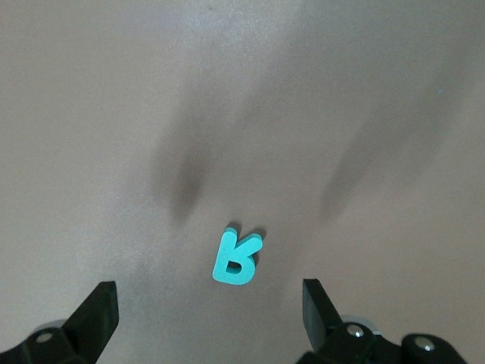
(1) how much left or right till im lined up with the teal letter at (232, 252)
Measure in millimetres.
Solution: right: 12 mm
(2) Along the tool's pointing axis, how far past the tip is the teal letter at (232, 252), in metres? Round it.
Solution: 0.03 m
